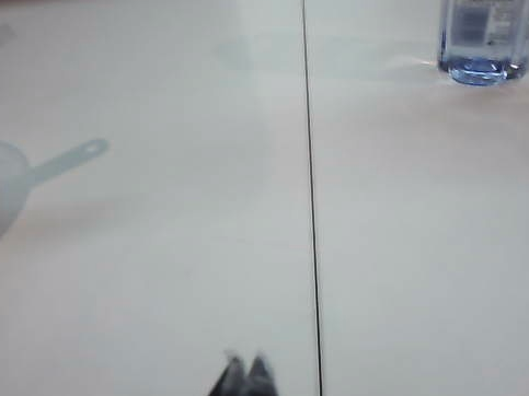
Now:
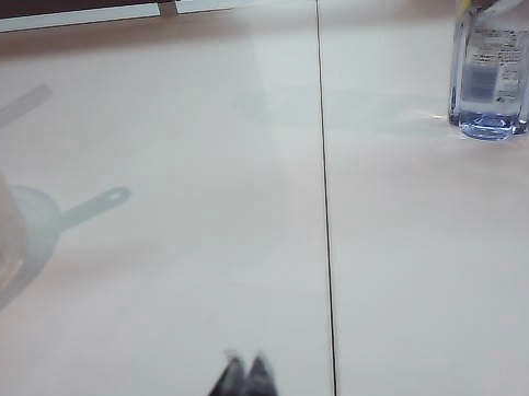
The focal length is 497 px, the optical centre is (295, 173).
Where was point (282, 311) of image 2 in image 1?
[264, 263]
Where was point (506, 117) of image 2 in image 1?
[497, 62]
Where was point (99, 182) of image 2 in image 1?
[71, 134]
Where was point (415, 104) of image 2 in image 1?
[403, 50]
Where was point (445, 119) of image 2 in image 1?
[434, 65]
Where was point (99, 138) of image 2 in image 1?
[70, 89]
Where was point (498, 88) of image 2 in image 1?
[490, 30]
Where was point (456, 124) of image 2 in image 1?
[445, 69]
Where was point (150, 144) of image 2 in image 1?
[125, 95]
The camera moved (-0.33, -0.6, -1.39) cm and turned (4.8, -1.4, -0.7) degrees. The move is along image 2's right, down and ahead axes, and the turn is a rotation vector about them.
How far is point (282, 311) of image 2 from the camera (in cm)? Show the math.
In image 1: (264, 263)
Lens distortion: small
Corrected for the turn = (264, 263) rotated by (-4.8, 1.4, 0.7) degrees = (274, 306)
Parallax in x = 274 − 282 = -8 px, too small to triangulate
Depth ≈ 26.3 cm
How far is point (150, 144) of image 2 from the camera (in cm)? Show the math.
In image 1: (125, 95)
Lens distortion: small
Corrected for the turn = (125, 95) rotated by (-4.8, 1.4, 0.7) degrees = (141, 136)
Parallax in x = 141 − 150 = -9 px, too small to triangulate
Depth ≈ 41.2 cm
